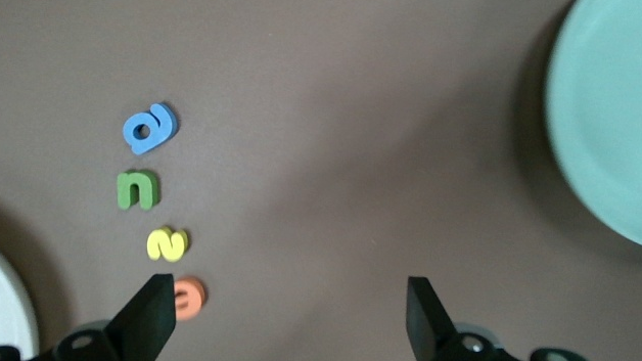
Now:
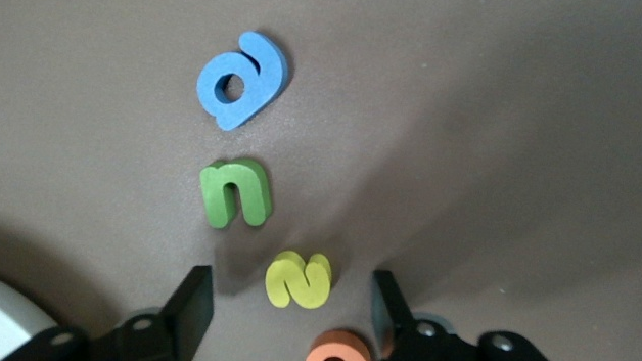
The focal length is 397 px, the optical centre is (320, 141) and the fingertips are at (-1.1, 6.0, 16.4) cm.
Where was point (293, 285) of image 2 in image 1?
[163, 246]
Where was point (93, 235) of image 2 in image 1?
[41, 206]
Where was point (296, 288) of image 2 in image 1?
[165, 248]
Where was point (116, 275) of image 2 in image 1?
[51, 232]
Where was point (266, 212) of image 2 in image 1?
[153, 203]
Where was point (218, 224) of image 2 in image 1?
[123, 206]
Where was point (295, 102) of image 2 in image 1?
[179, 143]
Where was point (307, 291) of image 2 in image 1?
[170, 251]
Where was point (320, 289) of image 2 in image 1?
[178, 251]
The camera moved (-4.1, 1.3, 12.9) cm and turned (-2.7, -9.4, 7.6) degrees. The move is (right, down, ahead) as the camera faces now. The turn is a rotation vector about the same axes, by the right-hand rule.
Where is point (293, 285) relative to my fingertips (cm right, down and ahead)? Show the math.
In image 1: (163, 246)
Lens distortion: small
Without the rotation = (163, 246) rotated by (2.7, 9.4, -7.6) degrees = (248, 236)
Shift in y = 236 - 285 = -49 px
Pixels from centre = 236 - 141 = 95 px
Depth = (focal length · move down - pixels from centre · move ahead) / shift = (397 · 1.3 - 95 · 12.9) / (-49) = (516.1 - 1225.5) / (-49) = -709.4 / (-49) = 14.5 cm
Right of the camera = (x - centre x) · depth / focal length = (293 - 320) · 14.5 / 397 = -1.0 cm
Down from the camera = (y - centre y) · depth / focal length = (285 - 141) · 14.5 / 397 = 5.3 cm
Offset = (right, down, depth) - fingertips = (-1.0, 5.3, 14.5) - (-1.1, 6.0, 16.4) = (0.1, -0.7, -1.9) cm
Between the fingers? yes
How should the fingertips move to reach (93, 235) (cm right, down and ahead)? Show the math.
In image 1: (41, 206)
Lens distortion: too large to triangulate
Depth by eye ≈ 16.8 cm
Right of the camera = (x - centre x) · depth / focal length = (93 - 320) · 16.8 / 397 = -9.6 cm
Down from the camera = (y - centre y) · depth / focal length = (235 - 141) · 16.8 / 397 = 4.0 cm
Offset = (right, down, depth) - fingertips = (-9.6, 4.0, 16.8) - (-1.1, 6.0, 16.4) = (-8.5, -2.0, 0.4) cm
Between the fingers? no
